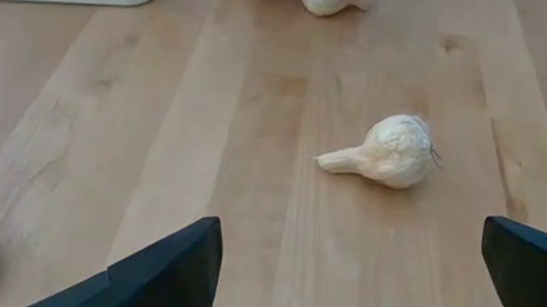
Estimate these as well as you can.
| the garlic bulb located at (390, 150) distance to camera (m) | 0.239 |
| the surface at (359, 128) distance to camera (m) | 0.296 |
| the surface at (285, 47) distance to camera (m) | 0.350 |
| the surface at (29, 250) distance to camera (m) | 0.241 |
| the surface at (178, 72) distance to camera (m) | 0.330 |
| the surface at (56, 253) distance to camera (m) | 0.240 |
